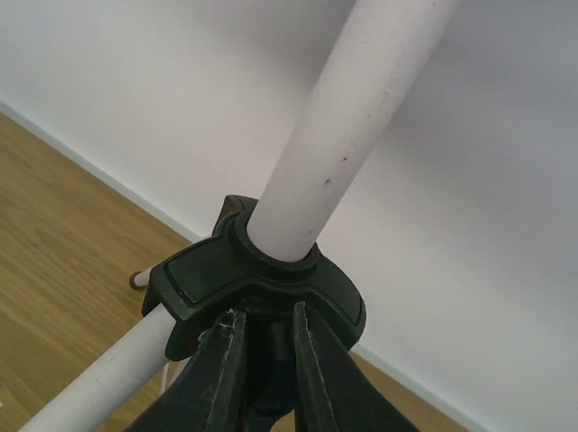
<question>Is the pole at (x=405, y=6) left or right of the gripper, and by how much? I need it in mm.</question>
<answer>From here, 26 mm to the right.</answer>
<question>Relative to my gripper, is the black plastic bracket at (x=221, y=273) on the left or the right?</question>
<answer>The answer is left.</answer>
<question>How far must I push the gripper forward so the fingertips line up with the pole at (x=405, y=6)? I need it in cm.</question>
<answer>Around 1.2 cm to go.</answer>
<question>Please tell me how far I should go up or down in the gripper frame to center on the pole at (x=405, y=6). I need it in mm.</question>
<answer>You'd move 73 mm up.</answer>
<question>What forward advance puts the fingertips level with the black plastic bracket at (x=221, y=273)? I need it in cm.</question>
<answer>Around 0.5 cm to go.</answer>
